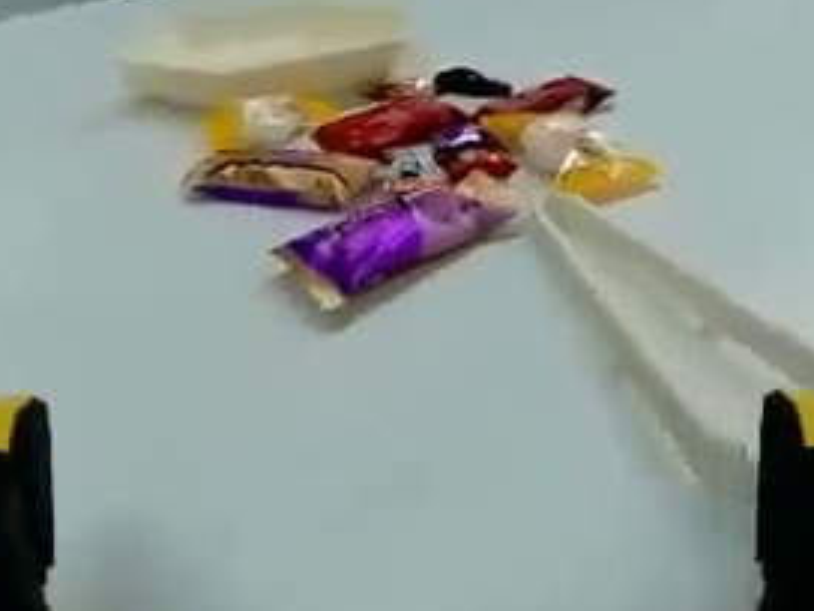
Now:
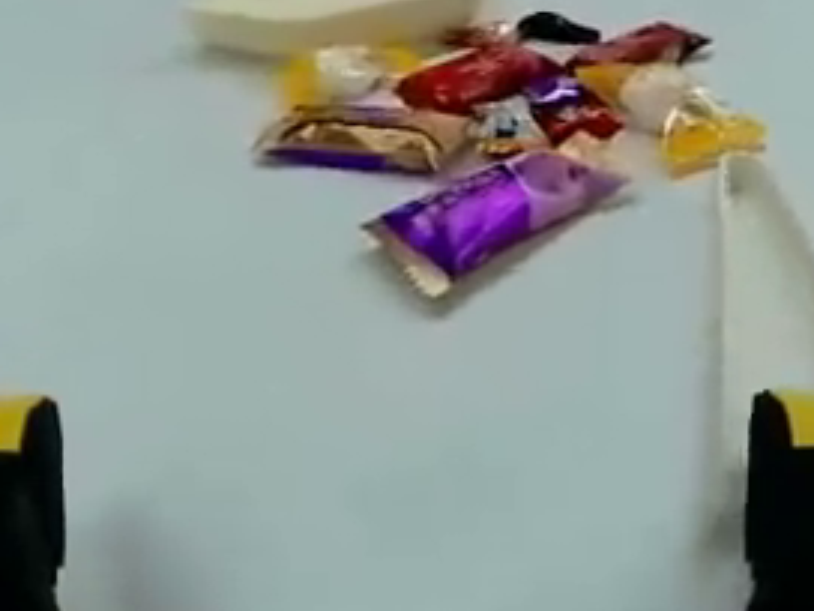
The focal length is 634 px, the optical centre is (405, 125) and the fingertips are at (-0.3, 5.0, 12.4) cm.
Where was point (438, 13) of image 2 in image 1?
[358, 67]
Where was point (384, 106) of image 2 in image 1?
[301, 149]
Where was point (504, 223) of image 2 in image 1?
[397, 248]
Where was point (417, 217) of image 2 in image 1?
[320, 243]
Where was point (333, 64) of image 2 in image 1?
[257, 113]
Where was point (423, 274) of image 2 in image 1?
[323, 293]
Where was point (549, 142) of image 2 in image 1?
[448, 180]
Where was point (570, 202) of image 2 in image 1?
[461, 232]
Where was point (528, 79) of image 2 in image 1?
[436, 127]
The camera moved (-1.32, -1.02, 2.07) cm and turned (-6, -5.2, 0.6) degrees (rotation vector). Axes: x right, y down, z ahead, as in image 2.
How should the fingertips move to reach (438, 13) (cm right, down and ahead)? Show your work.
Match in image 1: (358, 67)
Lens distortion: small
Without the rotation = (358, 67) rotated by (6, 5.2, -0.6) degrees = (414, 0)
Disparity in x = 414 - 438 = -24 px
Pixels from centre = 414 - 405 = 9 px
Depth = (focal length * move right - pixels from centre * move ahead) / disparity = (634 * (-1.32) - 9 * 2.07) / (-24) = (-836.88 - 18.63) / (-24) = -855.51 / (-24) = 35.6 cm
Right of the camera = (x - centre x) * depth / focal length = (438 - 405) * 35.6 / 634 = 1.9 cm
Down from the camera = (y - centre y) * depth / focal length = (13 - 125) * 35.6 / 634 = -6.3 cm
Offset = (right, down, depth) - fingertips = (1.9, -6.3, 35.6) - (-0.3, 5.0, 12.4) = (2.2, -11.3, 23.2) cm
Would the fingertips close on that exact spot? no
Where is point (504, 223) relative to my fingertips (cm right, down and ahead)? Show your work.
Match in image 1: (397, 248)
Lens distortion: small
Without the rotation = (397, 248) rotated by (6, 5.2, -0.6) degrees = (455, 180)
Disparity in x = 455 - 504 = -49 px
Pixels from centre = 455 - 405 = 50 px
Depth = (focal length * move right - pixels from centre * move ahead) / disparity = (634 * (-1.32) - 50 * 2.07) / (-49) = (-836.88 - 103.5) / (-49) = -940.38 / (-49) = 19.2 cm
Right of the camera = (x - centre x) * depth / focal length = (504 - 405) * 19.2 / 634 = 3.0 cm
Down from the camera = (y - centre y) * depth / focal length = (223 - 125) * 19.2 / 634 = 3.0 cm
Offset = (right, down, depth) - fingertips = (3.0, 3.0, 19.2) - (-0.3, 5.0, 12.4) = (3.3, -2.0, 6.8) cm
Would the fingertips close on that exact spot? no
